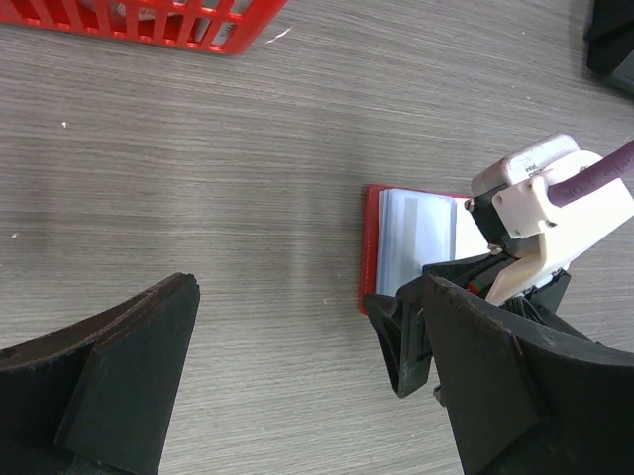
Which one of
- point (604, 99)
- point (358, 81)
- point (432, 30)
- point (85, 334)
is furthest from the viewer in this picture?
point (604, 99)

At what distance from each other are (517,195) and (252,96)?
7.89 inches

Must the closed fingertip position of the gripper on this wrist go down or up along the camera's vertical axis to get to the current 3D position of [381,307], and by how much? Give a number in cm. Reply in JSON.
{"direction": "down", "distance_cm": 2.5}

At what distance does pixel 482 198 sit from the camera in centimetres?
16.1

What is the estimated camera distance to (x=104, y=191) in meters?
0.242

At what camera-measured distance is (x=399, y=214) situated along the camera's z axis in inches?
12.29

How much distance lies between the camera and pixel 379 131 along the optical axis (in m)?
0.318

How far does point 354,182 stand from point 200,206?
11.9 cm

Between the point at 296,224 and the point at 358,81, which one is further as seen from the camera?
the point at 358,81

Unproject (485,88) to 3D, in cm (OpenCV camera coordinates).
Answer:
(15.7, -14.2, 36.2)

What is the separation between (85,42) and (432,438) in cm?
39.3

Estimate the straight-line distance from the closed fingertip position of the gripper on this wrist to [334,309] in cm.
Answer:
15.5

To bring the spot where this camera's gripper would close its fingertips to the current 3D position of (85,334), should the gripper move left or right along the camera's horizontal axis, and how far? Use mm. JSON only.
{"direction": "left", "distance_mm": 49}

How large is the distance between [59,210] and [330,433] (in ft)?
0.799

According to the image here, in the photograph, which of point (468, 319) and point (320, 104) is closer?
point (468, 319)

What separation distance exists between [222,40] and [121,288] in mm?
168

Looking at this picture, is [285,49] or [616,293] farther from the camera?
[616,293]

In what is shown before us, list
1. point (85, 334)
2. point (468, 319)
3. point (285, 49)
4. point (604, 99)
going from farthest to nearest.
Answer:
point (604, 99) → point (285, 49) → point (468, 319) → point (85, 334)

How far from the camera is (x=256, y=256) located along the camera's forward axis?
27.8 centimetres

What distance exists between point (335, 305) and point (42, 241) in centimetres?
19.8

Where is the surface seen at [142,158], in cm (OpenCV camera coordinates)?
(-11.4, -5.2, 25.1)

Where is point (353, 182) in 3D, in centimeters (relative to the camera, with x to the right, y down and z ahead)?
(2.8, -4.5, 30.8)

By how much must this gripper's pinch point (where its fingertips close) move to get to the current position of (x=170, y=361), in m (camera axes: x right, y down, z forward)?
(-0.043, 0.021, -0.026)

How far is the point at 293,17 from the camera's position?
292mm

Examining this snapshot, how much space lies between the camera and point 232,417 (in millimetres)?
269

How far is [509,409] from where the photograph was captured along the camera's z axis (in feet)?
0.281

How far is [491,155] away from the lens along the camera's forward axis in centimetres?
36.3
